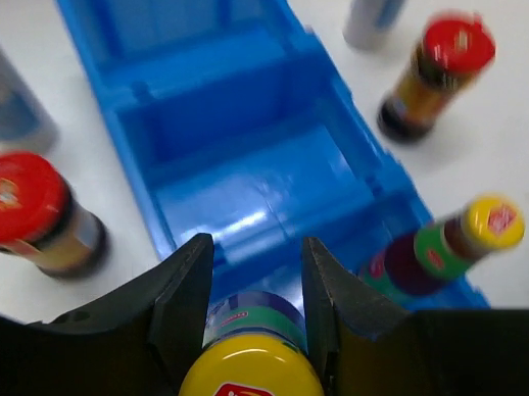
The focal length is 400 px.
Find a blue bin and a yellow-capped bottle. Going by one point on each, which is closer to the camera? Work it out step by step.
Blue bin: at (245, 145), depth ≈ 43.9 cm
Yellow-capped bottle: at (425, 259), depth ≈ 26.8 cm
Comparison: 26.8 < 43.9
Closer to the camera: yellow-capped bottle
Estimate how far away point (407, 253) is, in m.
0.286
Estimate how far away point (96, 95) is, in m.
0.319
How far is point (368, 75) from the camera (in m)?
0.498
